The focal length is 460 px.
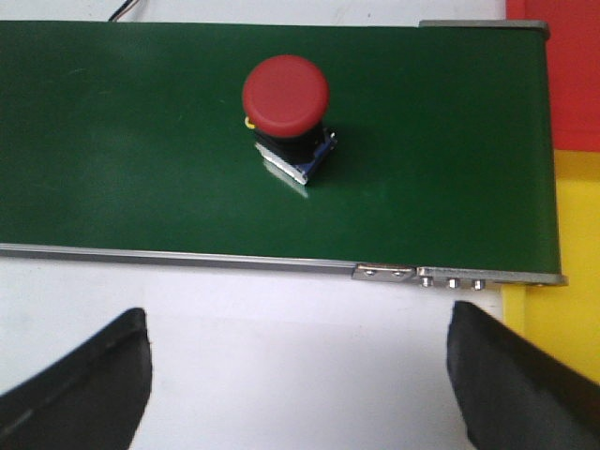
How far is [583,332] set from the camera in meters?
0.30

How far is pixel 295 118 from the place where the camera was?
19.9cm

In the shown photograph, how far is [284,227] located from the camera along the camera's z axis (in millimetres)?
264

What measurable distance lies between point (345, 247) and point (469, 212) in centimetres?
7.2

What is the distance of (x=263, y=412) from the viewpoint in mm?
306

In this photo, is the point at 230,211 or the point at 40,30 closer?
the point at 230,211

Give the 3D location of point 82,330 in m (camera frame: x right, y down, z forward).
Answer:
(-0.150, 0.082, 0.327)

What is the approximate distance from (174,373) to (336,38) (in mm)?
244

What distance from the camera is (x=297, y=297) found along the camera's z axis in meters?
0.32

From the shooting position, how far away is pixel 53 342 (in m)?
0.33

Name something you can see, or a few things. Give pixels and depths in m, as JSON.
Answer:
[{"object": "red button", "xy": [287, 104], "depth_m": 0.200}, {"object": "red tray", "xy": [562, 66], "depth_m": 0.348}, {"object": "yellow tray", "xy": [571, 234], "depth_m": 0.319}]

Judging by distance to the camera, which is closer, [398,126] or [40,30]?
[398,126]

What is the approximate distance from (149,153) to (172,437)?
185 mm

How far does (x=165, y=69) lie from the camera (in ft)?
0.95

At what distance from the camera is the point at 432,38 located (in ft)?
0.93

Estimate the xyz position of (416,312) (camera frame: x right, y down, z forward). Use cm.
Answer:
(8.1, 6.7, 31.4)

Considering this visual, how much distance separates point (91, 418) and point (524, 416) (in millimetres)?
77

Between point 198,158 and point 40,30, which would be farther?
point 40,30
